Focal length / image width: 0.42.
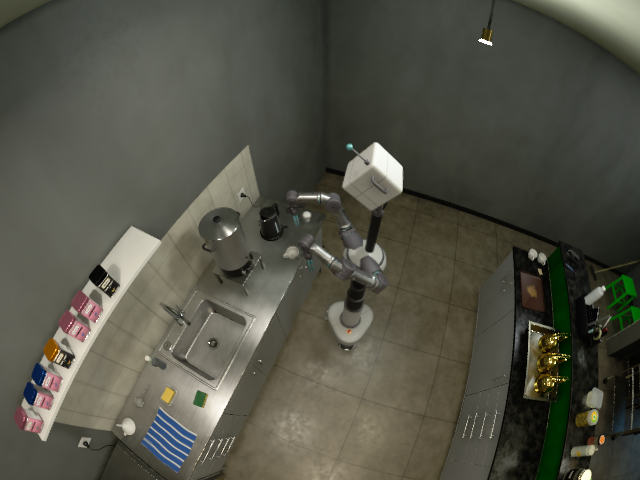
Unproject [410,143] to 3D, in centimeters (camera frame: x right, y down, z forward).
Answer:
(109.9, -117.2, 302.8)

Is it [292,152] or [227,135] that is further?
[292,152]

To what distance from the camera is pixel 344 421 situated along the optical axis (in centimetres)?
195.7

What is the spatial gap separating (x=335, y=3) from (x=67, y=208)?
286.9 cm

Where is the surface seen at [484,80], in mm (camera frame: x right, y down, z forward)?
(1667, -1616, 2061)

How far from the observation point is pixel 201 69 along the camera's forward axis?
117.4 cm

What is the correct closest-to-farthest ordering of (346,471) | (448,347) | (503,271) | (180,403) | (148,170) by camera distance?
(148,170) < (180,403) < (346,471) < (503,271) < (448,347)

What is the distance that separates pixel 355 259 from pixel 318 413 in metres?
1.508

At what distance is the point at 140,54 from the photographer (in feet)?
2.619

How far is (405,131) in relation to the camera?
9.626 feet

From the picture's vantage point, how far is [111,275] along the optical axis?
0.939 meters

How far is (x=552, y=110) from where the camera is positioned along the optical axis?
1872 millimetres

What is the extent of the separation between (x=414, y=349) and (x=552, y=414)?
4.723 ft

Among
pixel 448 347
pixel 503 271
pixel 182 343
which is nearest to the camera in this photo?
pixel 182 343

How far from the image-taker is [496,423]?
1.236 m

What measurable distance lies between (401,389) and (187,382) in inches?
70.02

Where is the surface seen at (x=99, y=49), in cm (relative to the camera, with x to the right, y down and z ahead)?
(-85.0, -73.4, 60.8)

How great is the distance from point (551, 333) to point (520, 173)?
82.44 inches

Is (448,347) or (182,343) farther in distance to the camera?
(448,347)

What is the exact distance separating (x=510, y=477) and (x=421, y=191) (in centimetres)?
336.5

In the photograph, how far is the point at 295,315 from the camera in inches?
92.84

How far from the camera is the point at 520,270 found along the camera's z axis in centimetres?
181.1

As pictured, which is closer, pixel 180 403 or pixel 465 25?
pixel 180 403
